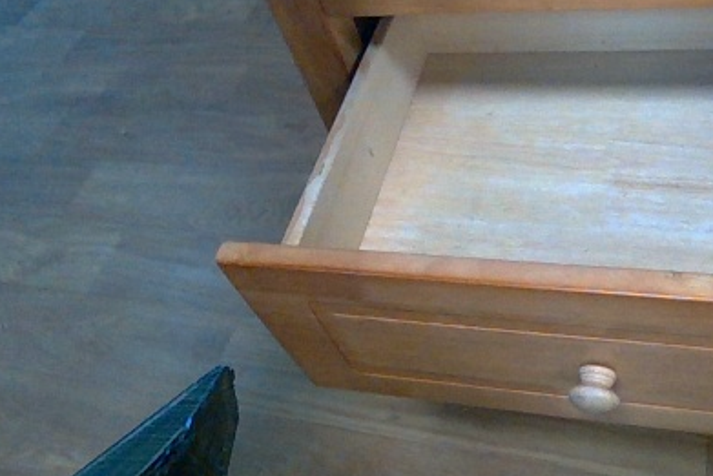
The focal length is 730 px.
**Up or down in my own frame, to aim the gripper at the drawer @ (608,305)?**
down

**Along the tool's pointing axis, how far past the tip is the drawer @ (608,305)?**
17.7 centimetres

